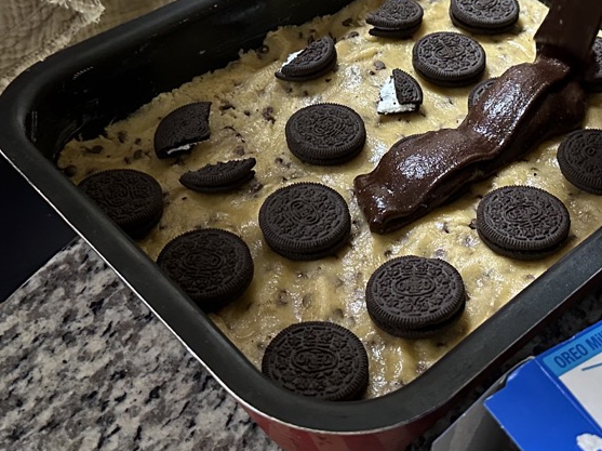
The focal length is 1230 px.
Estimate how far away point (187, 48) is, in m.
0.680
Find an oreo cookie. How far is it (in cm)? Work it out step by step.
Location: (318, 361)
Opposite edges: (264, 350), (370, 371)
Apparent span = √((370 - 264)² + (371 - 350)²) = 108 px
True span ≈ 4.7 cm
Depth = focal length × true span / apparent span = 1230 × 4.7 / 108 = 53.5 cm
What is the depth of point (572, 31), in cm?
63.7
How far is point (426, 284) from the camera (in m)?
0.571
